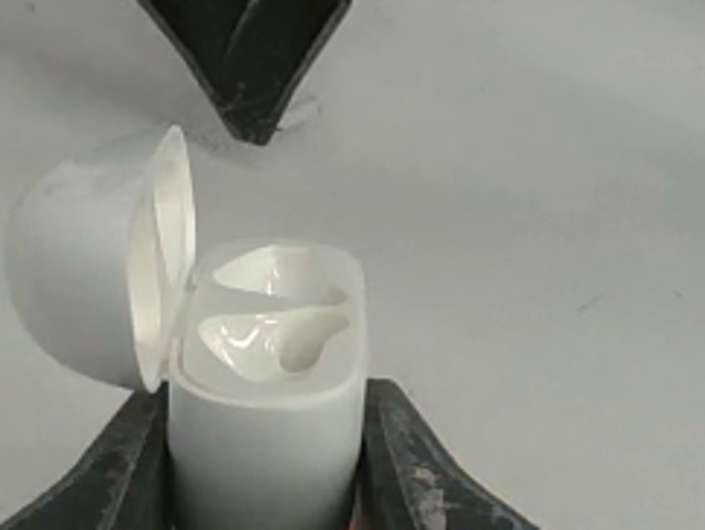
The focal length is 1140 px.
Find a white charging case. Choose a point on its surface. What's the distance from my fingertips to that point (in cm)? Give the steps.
Where the fingertips would meet: pixel (267, 404), depth ≈ 14.9 cm
White charging case: pixel (251, 330), depth ≈ 12.1 cm
Ahead = object depth − fingertip depth = 12.1 − 14.9 = -2.8 cm
Right of the fingertips ≈ -0.1 cm
Down from the fingertips ≈ -1.1 cm
Distance = √(ahead² + right² + down²) = √((-2.8)² + (-0.1)² + (-1.1)²) = 3.0 cm
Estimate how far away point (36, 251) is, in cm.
11.3
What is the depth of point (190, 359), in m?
0.11
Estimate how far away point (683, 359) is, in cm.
36.2
